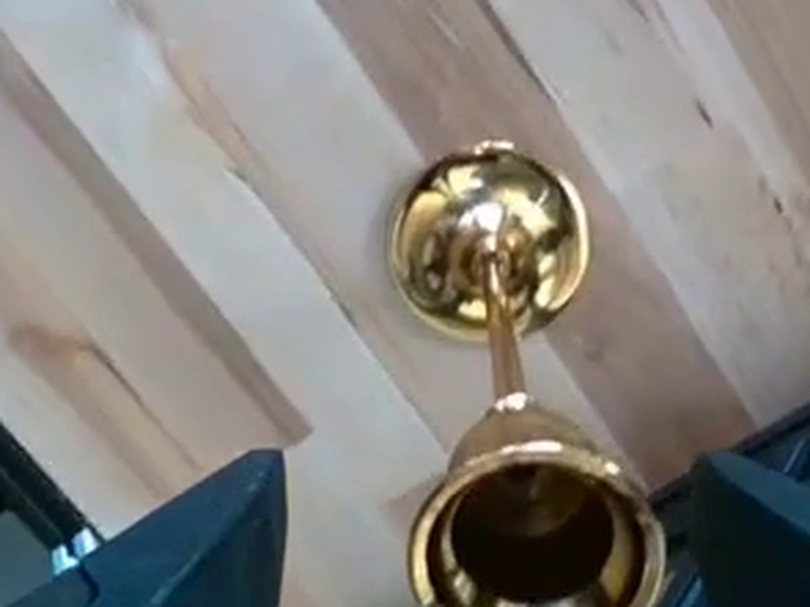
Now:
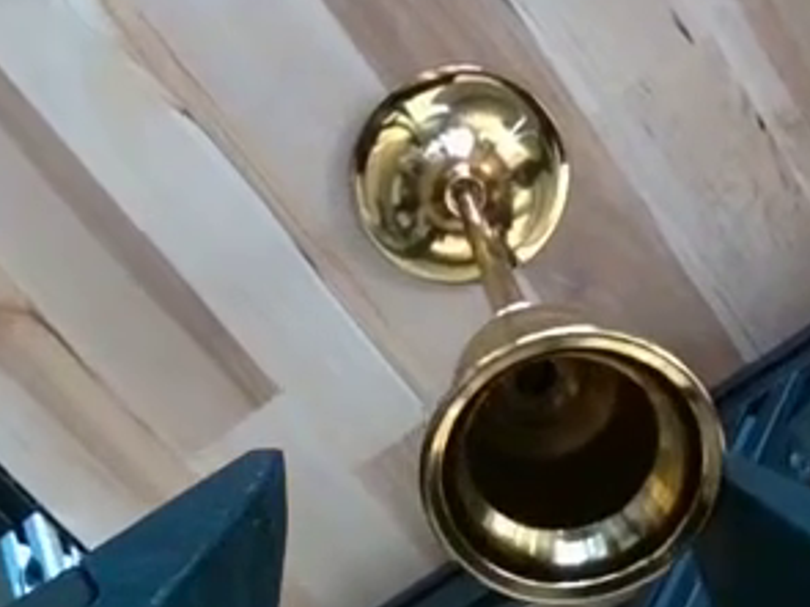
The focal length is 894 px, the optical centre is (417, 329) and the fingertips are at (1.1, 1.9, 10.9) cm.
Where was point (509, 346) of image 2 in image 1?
[492, 453]
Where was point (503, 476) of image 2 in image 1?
[482, 551]
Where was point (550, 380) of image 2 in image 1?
[529, 474]
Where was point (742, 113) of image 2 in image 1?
[761, 197]
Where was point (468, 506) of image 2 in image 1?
[447, 576]
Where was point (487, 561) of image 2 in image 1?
out of view
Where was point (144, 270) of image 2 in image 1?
[195, 315]
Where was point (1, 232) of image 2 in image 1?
[69, 274]
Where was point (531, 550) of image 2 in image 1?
out of view
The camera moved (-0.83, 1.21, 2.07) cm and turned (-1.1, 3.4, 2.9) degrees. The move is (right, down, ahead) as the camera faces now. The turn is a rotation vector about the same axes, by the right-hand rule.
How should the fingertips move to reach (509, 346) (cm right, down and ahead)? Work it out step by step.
Match in image 1: (492, 453)
Lens distortion: small
Corrected for the turn = (492, 453) rotated by (1.1, -3.4, -2.9) degrees = (444, 433)
Disparity in y = 433 - 346 = 87 px
Pixels from centre = 433 - 329 = 104 px
Depth = (focal length × move down - pixels from centre × move ahead) / disparity = (894 × 1.21 - 104 × 2.07) / 87 = (1081.74 - 215.28) / 87 = 866.46 / 87 = 10.0 cm
Right of the camera = (x - centre x) × depth / focal length = (509 - 417) × 10.0 / 894 = 1.0 cm
Down from the camera = (y - centre y) × depth / focal length = (346 - 329) × 10.0 / 894 = 0.2 cm
Offset = (right, down, depth) - fingertips = (1.0, 0.2, 10.0) - (1.1, 1.9, 10.9) = (-0.1, -1.7, -0.9) cm
If I closed now, would that point be between the fingertips? no
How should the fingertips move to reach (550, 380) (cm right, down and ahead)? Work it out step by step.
Match in image 1: (529, 474)
Lens distortion: small
Corrected for the turn = (529, 474) rotated by (1.1, -3.4, -2.9) degrees = (482, 451)
Disparity in y = 451 - 380 = 71 px
Pixels from centre = 451 - 329 = 122 px
Depth = (focal length × move down - pixels from centre × move ahead) / disparity = (894 × 1.21 - 122 × 2.07) / 71 = (1081.74 - 252.54) / 71 = 829.2 / 71 = 11.7 cm
Right of the camera = (x - centre x) × depth / focal length = (550 - 417) × 11.7 / 894 = 1.7 cm
Down from the camera = (y - centre y) × depth / focal length = (380 - 329) × 11.7 / 894 = 0.7 cm
Offset = (right, down, depth) - fingertips = (1.7, 0.7, 11.7) - (1.1, 1.9, 10.9) = (0.6, -1.2, 0.8) cm
If I closed now, would that point be between the fingertips? maybe
